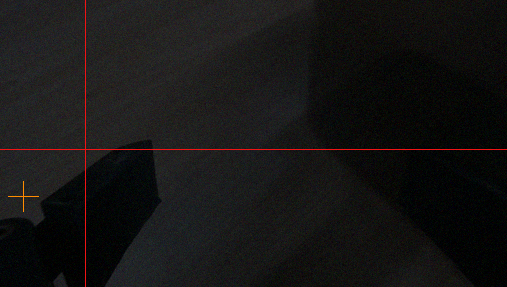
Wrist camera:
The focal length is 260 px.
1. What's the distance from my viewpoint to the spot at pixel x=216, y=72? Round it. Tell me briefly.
Around 0.20 meters.
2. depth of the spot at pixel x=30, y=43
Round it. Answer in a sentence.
It's about 0.23 meters away.
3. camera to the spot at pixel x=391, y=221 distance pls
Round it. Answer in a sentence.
I'd estimate 0.14 meters.
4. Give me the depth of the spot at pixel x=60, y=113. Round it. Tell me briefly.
Depth: 0.19 meters.
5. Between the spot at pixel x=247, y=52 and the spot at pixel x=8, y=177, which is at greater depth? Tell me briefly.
The spot at pixel x=247, y=52, by depth.
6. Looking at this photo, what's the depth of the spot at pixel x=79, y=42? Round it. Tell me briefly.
Depth: 0.23 meters.
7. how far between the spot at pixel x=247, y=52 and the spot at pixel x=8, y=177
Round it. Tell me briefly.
Roughly 0.19 meters.
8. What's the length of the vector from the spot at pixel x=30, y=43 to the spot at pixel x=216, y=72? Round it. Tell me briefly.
Approximately 0.18 meters.
